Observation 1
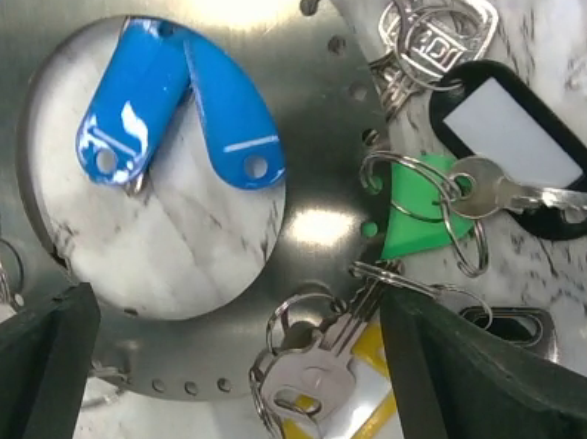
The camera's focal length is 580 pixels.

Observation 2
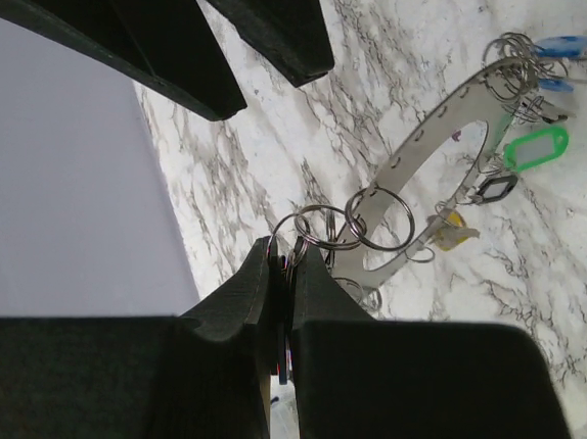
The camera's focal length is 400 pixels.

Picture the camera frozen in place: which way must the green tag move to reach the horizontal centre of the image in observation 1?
left

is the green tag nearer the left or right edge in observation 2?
right

